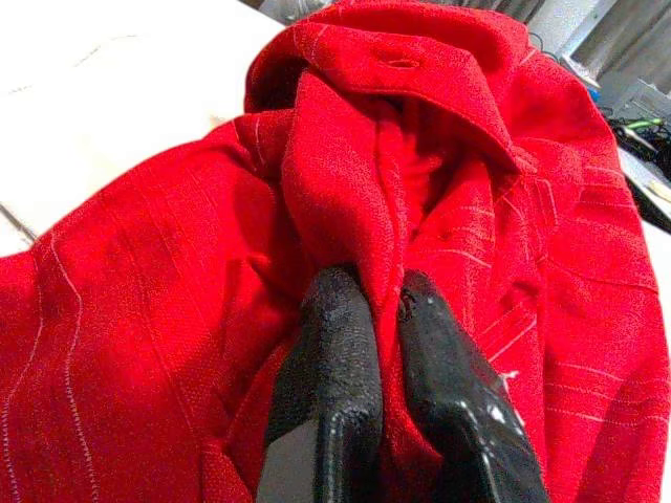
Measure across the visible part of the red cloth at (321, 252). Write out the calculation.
Actual span ≈ 20.4 cm
Edges: (26, 252), (646, 253)
Span in pixels = sqrt((646 - 26)^2 + (253 - 252)^2) = 620 px
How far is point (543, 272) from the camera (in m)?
0.141
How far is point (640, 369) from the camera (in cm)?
12.8
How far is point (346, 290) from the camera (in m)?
0.073
